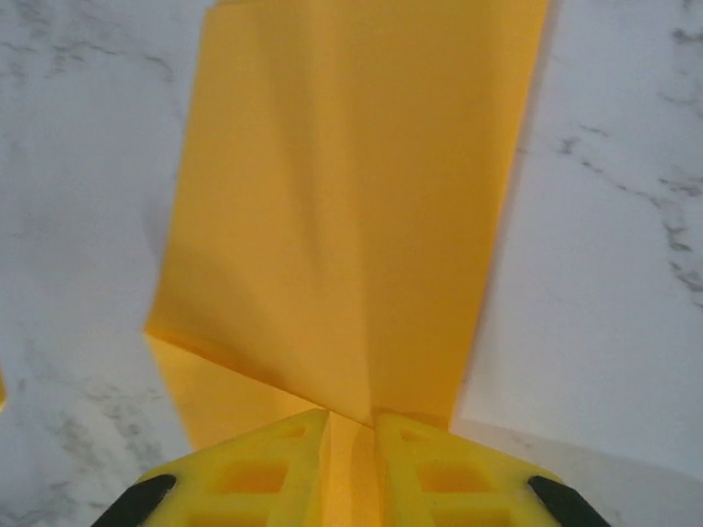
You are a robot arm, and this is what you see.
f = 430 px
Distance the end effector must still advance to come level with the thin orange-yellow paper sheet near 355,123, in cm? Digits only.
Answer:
3.9
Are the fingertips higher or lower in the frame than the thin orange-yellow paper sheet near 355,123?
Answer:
lower
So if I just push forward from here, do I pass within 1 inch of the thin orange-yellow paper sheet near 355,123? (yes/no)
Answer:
no
